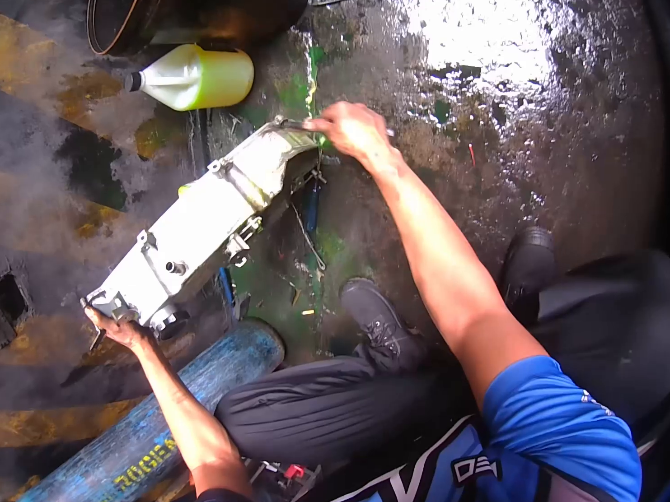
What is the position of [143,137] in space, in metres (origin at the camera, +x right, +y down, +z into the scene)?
(-0.467, -0.285, 0.528)

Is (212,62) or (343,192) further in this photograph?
(343,192)

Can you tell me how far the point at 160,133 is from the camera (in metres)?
0.576

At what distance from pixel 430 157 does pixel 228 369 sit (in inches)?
30.23

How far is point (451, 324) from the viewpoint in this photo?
293mm

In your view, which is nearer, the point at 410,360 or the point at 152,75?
the point at 152,75

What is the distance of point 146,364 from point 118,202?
397 mm

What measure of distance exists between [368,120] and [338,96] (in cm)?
18.1

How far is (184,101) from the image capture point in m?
0.438

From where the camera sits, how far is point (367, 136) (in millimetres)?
348

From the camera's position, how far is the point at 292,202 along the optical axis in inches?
25.66

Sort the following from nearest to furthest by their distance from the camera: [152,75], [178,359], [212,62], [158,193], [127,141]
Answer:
[152,75] < [212,62] < [127,141] < [158,193] < [178,359]

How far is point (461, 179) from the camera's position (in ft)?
1.512

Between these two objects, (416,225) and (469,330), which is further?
(416,225)

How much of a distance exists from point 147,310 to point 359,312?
1.459 ft

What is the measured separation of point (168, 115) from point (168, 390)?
0.654 meters

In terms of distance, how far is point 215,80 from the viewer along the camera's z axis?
0.436 metres

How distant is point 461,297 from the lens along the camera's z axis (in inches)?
11.13

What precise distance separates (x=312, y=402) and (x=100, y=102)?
755 millimetres

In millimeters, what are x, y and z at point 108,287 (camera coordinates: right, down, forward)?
(-365, 61, 341)

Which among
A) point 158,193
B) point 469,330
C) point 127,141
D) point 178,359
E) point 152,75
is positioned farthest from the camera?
point 178,359

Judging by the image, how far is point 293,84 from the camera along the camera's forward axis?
51.6cm

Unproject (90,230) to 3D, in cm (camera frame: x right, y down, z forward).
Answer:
(-55.0, -4.7, 45.1)
